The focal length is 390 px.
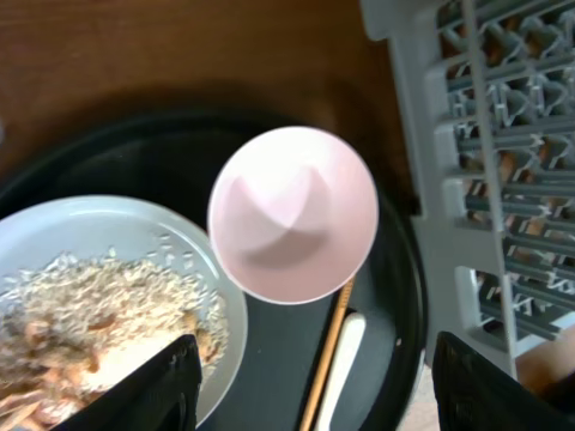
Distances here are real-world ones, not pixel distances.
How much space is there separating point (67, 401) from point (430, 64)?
32.9cm

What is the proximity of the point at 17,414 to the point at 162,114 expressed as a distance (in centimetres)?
20.9

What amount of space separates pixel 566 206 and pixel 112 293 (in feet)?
1.495

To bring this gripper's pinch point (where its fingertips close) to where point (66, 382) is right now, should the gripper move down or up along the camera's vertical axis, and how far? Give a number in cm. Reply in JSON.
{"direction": "down", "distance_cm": 7.0}

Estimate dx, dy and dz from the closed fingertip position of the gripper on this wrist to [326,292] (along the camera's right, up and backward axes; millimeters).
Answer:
(21, -21, -178)

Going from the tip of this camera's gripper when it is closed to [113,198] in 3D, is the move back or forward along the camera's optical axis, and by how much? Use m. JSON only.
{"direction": "forward", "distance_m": 0.159}

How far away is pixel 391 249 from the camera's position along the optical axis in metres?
0.335

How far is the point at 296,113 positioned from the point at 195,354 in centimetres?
24.3

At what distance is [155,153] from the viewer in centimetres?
27.6

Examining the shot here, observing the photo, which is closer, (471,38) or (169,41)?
(471,38)

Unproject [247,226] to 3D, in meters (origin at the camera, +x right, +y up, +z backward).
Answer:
(-0.029, -0.009, -0.295)

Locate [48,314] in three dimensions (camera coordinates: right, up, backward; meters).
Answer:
(-0.148, -0.061, -0.253)

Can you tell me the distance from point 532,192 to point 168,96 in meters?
0.320

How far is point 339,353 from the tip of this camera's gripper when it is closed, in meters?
0.253

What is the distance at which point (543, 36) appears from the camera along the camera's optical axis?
1.171 ft

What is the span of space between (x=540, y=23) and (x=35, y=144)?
1.427 ft

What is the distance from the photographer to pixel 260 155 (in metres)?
0.260

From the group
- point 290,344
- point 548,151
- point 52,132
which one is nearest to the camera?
point 52,132

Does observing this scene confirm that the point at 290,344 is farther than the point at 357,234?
Yes

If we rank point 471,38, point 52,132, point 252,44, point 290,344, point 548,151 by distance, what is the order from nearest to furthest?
point 471,38 → point 52,132 → point 252,44 → point 290,344 → point 548,151

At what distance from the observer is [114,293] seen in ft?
0.862

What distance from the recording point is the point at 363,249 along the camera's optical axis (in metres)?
0.282

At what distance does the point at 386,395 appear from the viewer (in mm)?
356

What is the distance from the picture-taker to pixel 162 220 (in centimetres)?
27.1

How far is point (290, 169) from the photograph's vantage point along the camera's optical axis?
0.981 feet

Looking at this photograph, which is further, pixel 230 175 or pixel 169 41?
pixel 169 41

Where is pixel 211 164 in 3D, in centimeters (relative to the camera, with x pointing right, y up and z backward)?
(-5.4, 3.7, -28.9)
